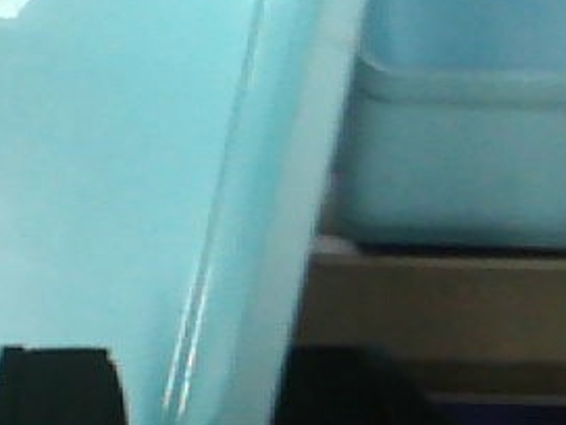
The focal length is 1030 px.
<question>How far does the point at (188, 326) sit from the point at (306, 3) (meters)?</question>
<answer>~0.068 meters</answer>
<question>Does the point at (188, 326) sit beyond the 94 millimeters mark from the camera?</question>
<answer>Yes</answer>
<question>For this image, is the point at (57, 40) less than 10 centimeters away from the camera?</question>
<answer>No</answer>
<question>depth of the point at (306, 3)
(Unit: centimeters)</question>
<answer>~12.6 centimeters</answer>
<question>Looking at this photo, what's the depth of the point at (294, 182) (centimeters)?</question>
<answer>~10.9 centimeters</answer>
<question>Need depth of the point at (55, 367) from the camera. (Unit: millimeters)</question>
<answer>~99 millimeters</answer>
